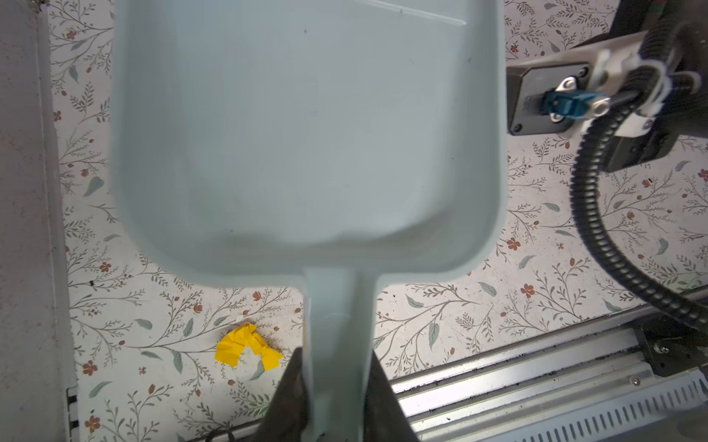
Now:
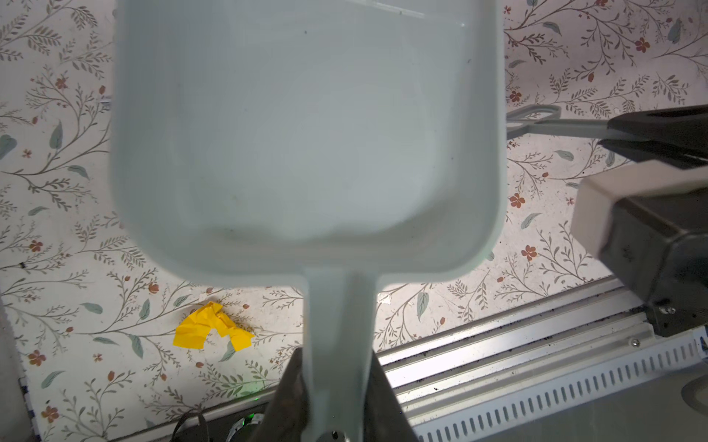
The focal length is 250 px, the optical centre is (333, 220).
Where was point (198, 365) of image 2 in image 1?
[230, 382]
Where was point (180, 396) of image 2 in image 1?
[211, 412]
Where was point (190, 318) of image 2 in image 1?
[229, 336]
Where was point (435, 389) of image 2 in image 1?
[447, 419]
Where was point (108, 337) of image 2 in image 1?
[153, 351]
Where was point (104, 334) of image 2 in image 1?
[151, 349]
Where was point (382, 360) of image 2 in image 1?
[396, 386]
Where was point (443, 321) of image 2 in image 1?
[452, 351]
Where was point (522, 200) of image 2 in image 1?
[518, 244]
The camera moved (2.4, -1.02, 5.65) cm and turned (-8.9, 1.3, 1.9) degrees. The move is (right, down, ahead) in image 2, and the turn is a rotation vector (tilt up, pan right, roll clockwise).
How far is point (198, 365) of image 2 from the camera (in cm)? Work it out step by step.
Match in image 1: (230, 382)
Lens distortion: small, but non-square pixels can throw off triangulation
Depth by eye: about 30.2 cm
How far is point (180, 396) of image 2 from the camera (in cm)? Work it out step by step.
Match in image 1: (211, 412)
Lens distortion: small, but non-square pixels can throw off triangulation
Depth by eye: about 30.1 cm
